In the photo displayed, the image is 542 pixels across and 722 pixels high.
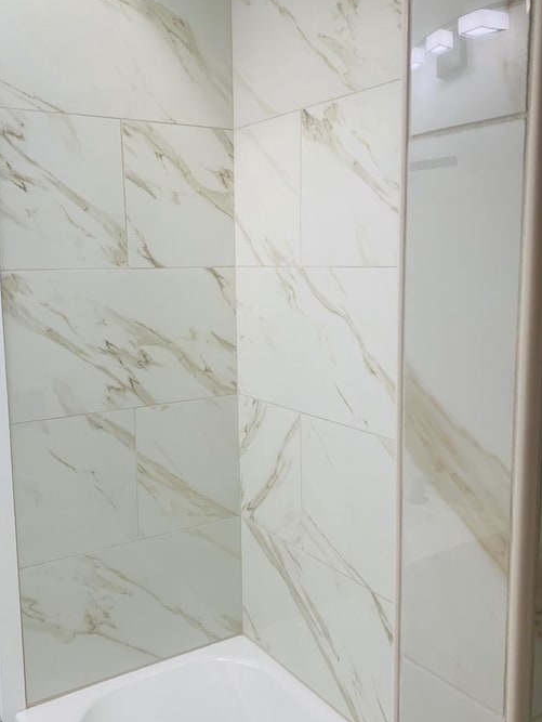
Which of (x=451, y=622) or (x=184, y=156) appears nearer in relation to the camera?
(x=451, y=622)

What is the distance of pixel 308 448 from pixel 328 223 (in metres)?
0.59

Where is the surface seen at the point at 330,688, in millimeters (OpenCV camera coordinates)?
(157, 871, 1880)

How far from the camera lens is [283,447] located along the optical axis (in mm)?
1980

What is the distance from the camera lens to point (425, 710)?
0.69 metres

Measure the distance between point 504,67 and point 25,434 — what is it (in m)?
1.56

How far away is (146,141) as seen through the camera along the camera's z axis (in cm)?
192

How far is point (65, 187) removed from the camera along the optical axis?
1812 millimetres

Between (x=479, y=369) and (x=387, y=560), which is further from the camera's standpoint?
(x=387, y=560)

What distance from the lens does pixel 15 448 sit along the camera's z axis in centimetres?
181

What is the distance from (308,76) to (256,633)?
163cm

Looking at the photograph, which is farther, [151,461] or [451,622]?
[151,461]

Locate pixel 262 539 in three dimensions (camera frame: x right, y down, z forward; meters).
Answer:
(-0.03, 0.54, 2.12)

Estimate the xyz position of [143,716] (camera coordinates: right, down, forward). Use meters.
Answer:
(-0.36, 1.00, 1.98)

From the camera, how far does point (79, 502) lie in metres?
1.92

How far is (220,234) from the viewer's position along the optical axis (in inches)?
82.2

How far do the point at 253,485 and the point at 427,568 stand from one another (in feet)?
4.89

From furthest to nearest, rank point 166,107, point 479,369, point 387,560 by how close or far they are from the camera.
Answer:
1. point 166,107
2. point 387,560
3. point 479,369

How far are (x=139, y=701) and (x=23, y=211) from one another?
4.58 ft

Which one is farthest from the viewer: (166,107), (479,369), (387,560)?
(166,107)

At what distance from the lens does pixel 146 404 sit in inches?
78.7

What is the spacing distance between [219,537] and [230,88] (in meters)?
1.36

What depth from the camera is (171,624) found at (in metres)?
2.12
